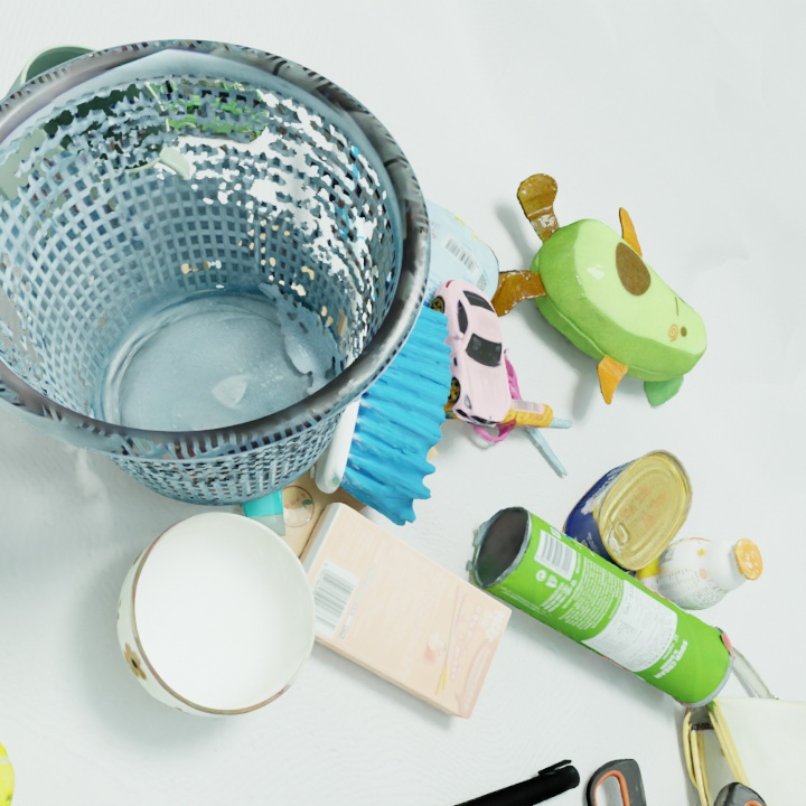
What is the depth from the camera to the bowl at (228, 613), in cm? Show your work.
Edges: (217, 511), (217, 716)
Physical size parallel to the image plane ≈ 11.8 cm
Size in the image = 716 − 511 = 205 px
Focal length ≈ 1030 px
Distance = focal length × physical size / size in the image = 1030 × 11.8 / 205 = 59.3 cm
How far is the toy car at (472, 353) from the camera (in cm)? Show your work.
Edges: (464, 281), (483, 427)
Physical size parallel to the image plane ≈ 11.2 cm
Size in the image = √((483 − 464)² + (427 − 281)²) = 147 px
Distance = focal length × physical size / size in the image = 1030 × 11.2 / 147 = 78.5 cm
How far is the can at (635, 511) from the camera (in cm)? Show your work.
Edges: (674, 455), (599, 555)
Physical size parallel to the image plane ≈ 10.8 cm
Size in the image = √((674 − 599)² + (555 − 455)²) = 125 px
Distance = focal length × physical size / size in the image = 1030 × 10.8 / 125 = 89.0 cm
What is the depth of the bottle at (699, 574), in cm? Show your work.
Edges: (659, 594), (750, 539)
Physical size parallel to the image plane ≈ 9.1 cm
Size in the image = √((750 − 659)² + (594 − 539)²) = 106 px
Distance = focal length × physical size / size in the image = 1030 × 9.1 / 106 = 88.4 cm
